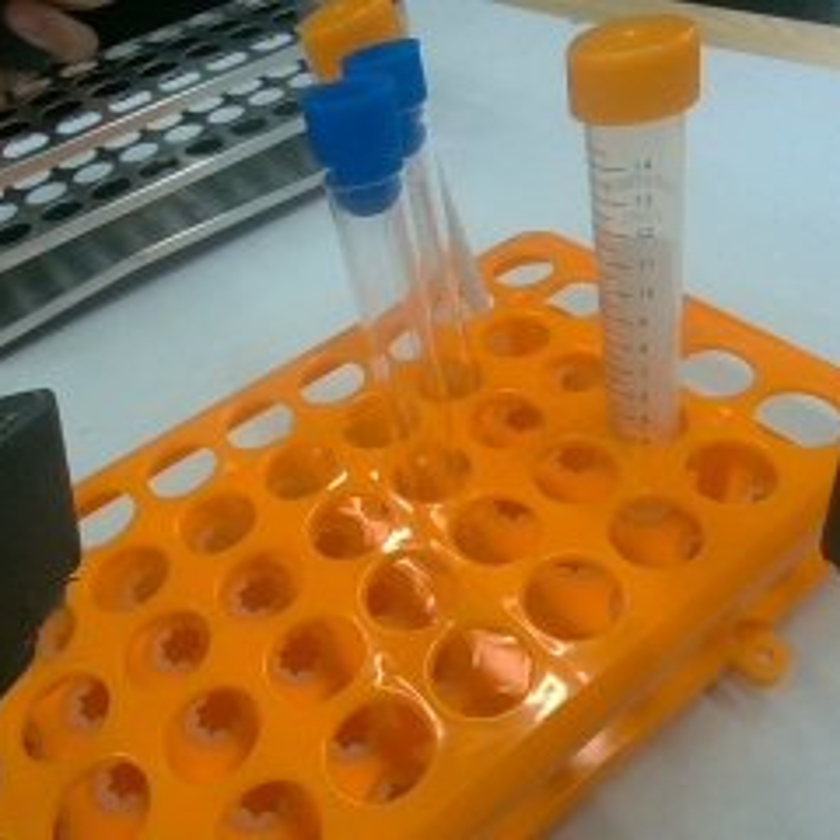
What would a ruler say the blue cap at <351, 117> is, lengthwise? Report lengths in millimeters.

Roughly 21 mm

